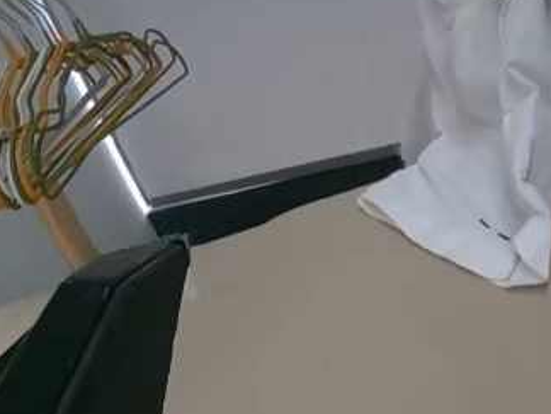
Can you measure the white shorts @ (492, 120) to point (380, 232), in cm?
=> 14.1
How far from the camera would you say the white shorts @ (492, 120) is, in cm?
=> 57.8
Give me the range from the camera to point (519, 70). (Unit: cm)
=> 51.0
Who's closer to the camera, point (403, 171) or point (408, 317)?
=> point (408, 317)
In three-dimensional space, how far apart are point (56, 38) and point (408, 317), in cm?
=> 45.7
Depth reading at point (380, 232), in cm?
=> 59.6
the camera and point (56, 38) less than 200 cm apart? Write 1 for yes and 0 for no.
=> 1
